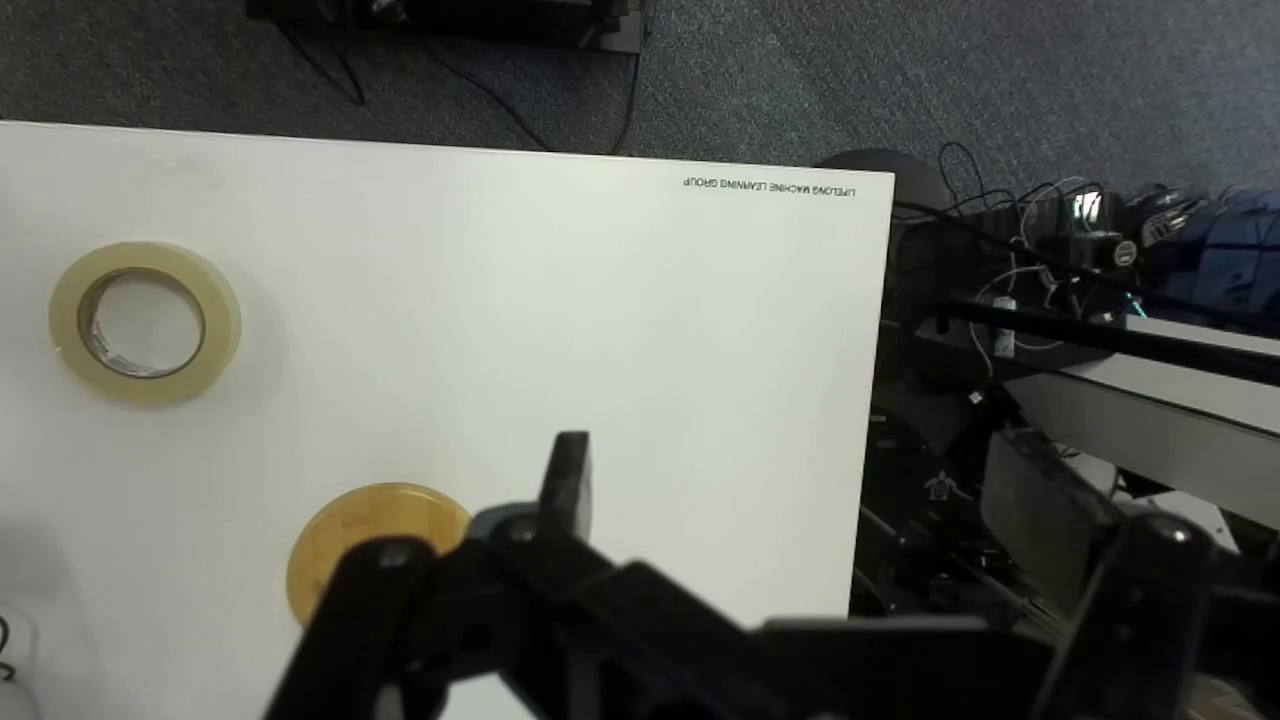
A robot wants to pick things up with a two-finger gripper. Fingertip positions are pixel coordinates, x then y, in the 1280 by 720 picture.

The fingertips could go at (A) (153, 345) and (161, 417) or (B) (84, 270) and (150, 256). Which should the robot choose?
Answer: A

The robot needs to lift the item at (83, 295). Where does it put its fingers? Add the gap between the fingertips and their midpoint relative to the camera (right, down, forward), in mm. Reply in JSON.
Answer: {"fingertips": [[99, 234], [135, 291]], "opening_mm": 44, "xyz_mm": [-375, -70, 526]}

